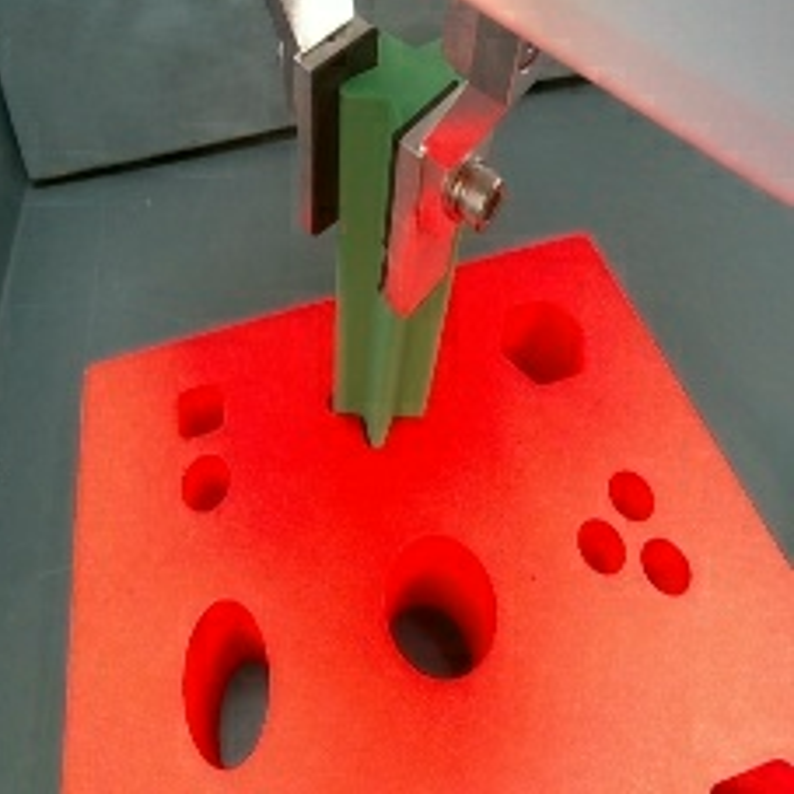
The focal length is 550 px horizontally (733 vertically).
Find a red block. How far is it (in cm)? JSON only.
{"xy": [620, 606], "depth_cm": 17.2}
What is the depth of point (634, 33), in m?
0.07
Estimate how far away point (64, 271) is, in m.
0.34
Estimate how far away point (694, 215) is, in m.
0.33
